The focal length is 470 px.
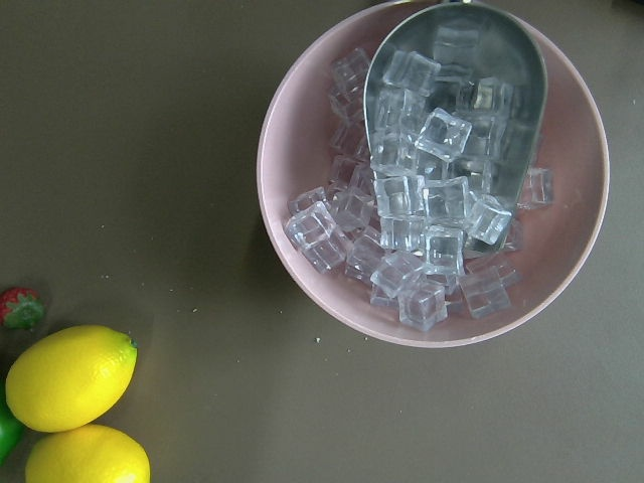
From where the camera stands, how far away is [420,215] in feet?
0.900

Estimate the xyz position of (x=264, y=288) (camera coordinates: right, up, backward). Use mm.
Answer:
(-46, -38, -364)

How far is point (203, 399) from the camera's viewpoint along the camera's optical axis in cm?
36.4

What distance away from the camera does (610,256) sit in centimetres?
36.0

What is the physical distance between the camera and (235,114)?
0.365 m

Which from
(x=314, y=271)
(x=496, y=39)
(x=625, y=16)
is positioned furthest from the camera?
(x=625, y=16)

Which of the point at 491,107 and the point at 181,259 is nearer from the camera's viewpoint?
the point at 491,107

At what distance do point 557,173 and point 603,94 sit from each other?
0.112 metres

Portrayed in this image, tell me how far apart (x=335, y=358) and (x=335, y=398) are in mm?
31

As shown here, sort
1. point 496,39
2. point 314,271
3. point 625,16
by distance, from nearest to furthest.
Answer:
point 496,39
point 314,271
point 625,16

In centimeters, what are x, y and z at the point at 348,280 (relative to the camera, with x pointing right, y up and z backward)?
(1.8, -2.8, -32.4)

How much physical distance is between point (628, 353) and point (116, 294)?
0.401 m

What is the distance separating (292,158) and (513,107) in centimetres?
13.7

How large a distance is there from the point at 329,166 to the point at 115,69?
0.616 ft

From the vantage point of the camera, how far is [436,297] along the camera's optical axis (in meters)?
0.284

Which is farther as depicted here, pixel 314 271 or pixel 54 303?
pixel 54 303

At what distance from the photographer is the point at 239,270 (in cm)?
36.4

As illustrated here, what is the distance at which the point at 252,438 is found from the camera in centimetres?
36.3

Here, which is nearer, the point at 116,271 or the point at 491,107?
the point at 491,107

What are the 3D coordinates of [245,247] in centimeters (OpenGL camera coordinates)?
(-6.1, -0.5, -36.4)

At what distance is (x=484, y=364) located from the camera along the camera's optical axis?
361 mm

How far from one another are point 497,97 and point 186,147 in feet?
0.754

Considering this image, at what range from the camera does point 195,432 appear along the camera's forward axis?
363 mm
